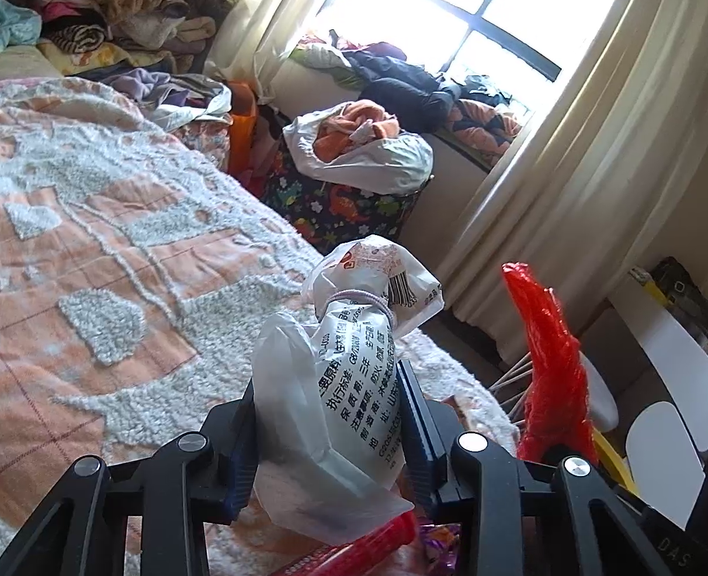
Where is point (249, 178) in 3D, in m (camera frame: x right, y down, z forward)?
(-0.444, -0.471, 1.448)

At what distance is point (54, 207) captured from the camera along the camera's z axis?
8.42 inches

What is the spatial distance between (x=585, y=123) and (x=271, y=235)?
1243 mm

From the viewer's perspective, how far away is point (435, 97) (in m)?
1.252

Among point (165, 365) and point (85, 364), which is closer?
point (85, 364)

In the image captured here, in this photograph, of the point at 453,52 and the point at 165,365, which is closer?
the point at 165,365

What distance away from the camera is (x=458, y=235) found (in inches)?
50.65

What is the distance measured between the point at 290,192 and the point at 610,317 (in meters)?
1.353

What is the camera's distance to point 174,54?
119.9 centimetres

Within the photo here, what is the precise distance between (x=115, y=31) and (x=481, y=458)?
1641 mm

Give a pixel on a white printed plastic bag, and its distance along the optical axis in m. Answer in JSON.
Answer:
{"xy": [340, 386], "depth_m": 0.104}

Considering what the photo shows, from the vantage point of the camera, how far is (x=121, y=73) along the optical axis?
957 mm

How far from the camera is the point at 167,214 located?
0.931ft

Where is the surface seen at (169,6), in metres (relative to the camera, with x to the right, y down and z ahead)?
(-0.720, -1.151, 0.974)

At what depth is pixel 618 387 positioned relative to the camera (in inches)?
49.60

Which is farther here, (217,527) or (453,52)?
(453,52)

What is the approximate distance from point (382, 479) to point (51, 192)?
33.6 centimetres

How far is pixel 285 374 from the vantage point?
0.095 metres

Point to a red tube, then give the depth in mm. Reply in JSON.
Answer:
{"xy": [335, 567], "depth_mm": 122}
